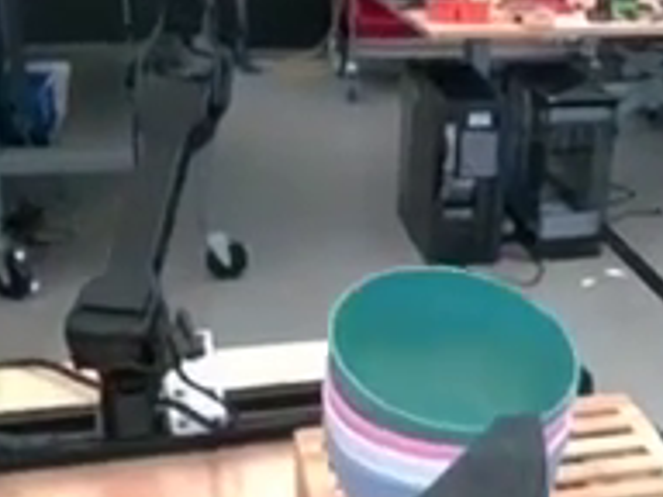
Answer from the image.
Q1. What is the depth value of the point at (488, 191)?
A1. 135.7 in

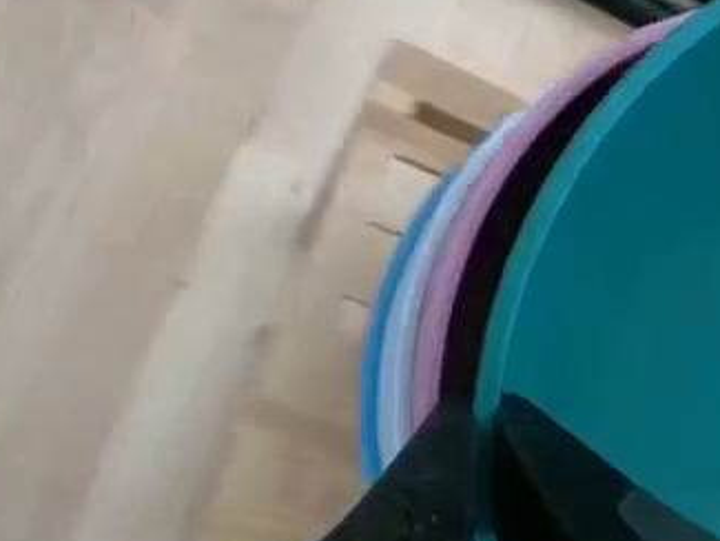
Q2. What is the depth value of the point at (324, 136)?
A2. 16.6 in

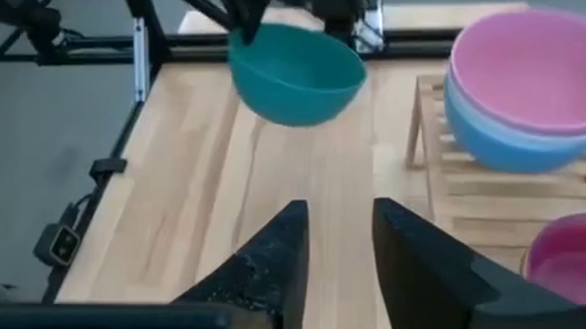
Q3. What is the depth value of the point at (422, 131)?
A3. 18.7 in

